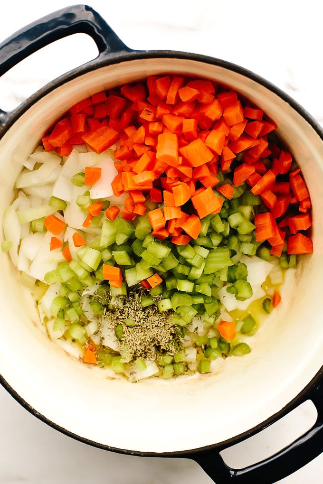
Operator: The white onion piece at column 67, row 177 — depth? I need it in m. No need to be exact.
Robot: approx. 0.37 m
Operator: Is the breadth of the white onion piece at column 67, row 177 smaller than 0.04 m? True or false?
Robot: true
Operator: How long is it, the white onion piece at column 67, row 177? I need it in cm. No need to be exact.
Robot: approx. 3 cm
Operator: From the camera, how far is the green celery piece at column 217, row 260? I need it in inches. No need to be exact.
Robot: approx. 14 in
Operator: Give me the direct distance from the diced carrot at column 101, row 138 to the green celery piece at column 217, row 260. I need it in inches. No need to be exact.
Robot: approx. 4 in
